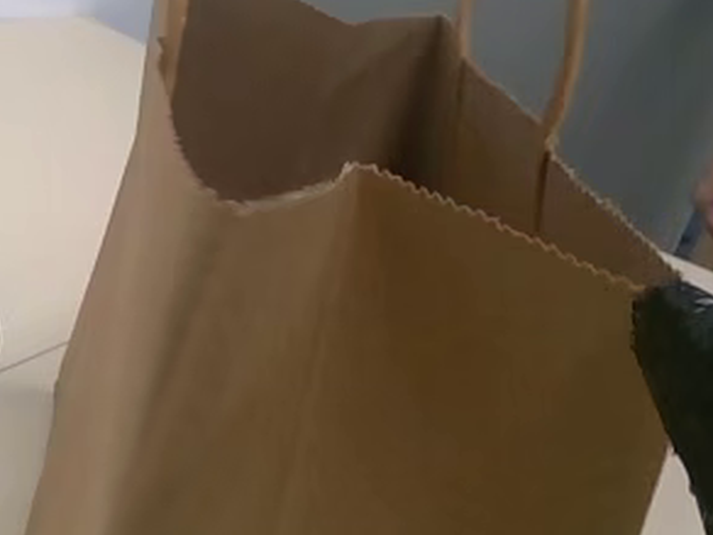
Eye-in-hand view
How far is the bag seen at (x=328, y=475) away from the spot at pixel (x=487, y=531)? Answer: Around 22 mm.
How far is the spot at pixel (x=235, y=228) away from the spot at pixel (x=230, y=260)? Answer: Just about 4 mm.
What depth does the camera see the spot at pixel (x=335, y=379) at? Answer: Looks like 125 mm.
Depth order question: does the spot at pixel (x=235, y=228) come after the spot at pixel (x=296, y=470) going away from the camera? Answer: no
Compare the depth of the spot at pixel (x=230, y=260) and the bag seen at (x=328, y=475). Which is farther? Answer: I'd go with the bag seen at (x=328, y=475).
I want to know how far the spot at pixel (x=487, y=531) is from the camera. Answer: 130 mm or so.
